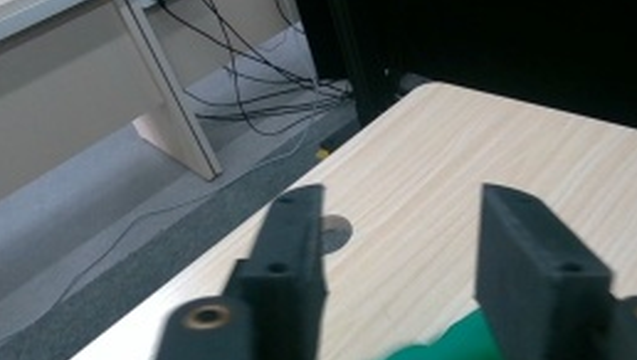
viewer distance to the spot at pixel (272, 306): 7 cm
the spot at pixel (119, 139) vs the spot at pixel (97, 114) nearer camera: the spot at pixel (97, 114)
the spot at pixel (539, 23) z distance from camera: 112 cm
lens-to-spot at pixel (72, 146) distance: 154 cm
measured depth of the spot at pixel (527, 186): 45 cm
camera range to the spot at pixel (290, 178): 175 cm
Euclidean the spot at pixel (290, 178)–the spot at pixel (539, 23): 91 cm
